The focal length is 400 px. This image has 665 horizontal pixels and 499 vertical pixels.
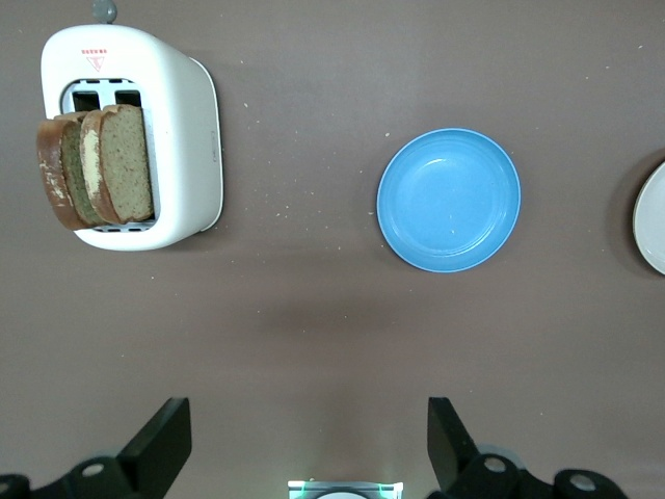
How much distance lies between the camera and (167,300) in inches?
24.03

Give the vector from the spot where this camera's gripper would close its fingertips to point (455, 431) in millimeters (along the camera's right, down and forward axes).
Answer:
(47, -8, -43)

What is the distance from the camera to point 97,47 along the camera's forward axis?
14.89 inches

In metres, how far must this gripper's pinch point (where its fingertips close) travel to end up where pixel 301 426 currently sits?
0.55

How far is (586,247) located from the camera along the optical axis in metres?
0.59

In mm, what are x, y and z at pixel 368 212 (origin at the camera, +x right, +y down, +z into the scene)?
(46, -59, 579)

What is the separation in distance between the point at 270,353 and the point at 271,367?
23 millimetres

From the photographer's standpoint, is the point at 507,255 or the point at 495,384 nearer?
the point at 507,255

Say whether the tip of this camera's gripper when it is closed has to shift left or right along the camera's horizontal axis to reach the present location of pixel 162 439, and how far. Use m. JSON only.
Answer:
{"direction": "left", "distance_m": 0.045}

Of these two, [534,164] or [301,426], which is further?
[301,426]

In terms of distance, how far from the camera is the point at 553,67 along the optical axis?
1.750 feet

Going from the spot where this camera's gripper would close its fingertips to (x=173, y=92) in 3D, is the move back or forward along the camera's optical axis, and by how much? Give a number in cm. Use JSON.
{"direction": "forward", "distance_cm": 23.7}

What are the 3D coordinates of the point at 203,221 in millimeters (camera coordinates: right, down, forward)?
(-167, -40, 505)

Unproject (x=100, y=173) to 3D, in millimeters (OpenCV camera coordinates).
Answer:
(-199, -68, 337)

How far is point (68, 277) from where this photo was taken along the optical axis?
602 mm

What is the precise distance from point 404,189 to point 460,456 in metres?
0.48

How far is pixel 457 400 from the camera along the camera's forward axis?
25.60 inches

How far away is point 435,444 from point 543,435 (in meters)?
0.66

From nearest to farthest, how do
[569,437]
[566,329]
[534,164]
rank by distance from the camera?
[534,164] → [566,329] → [569,437]

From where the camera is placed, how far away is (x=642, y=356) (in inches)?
24.88

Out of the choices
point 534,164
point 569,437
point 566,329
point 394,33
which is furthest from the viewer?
point 569,437

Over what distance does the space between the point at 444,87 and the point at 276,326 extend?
419mm

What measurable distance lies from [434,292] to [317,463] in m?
0.35

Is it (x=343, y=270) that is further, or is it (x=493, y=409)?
(x=493, y=409)

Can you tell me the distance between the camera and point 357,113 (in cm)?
54.7

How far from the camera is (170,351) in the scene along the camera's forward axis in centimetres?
63.1

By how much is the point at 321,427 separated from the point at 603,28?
2.314ft
